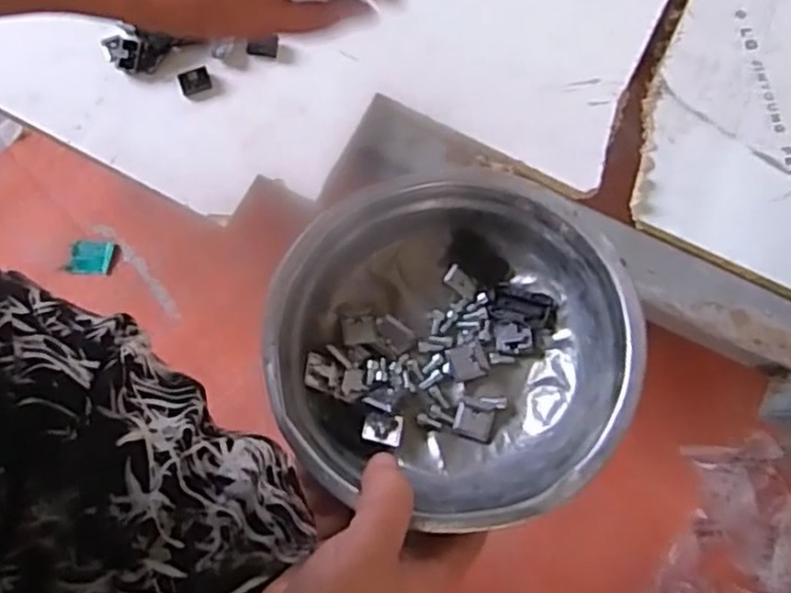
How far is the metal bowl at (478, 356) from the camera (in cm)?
38.0
